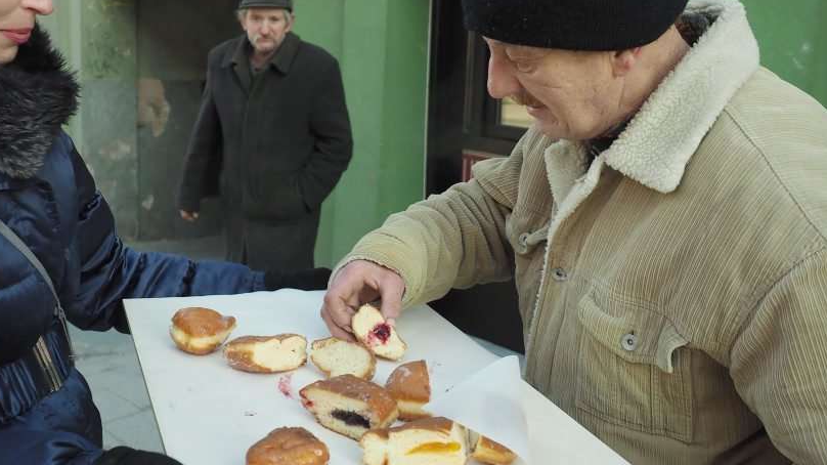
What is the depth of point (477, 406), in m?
1.388
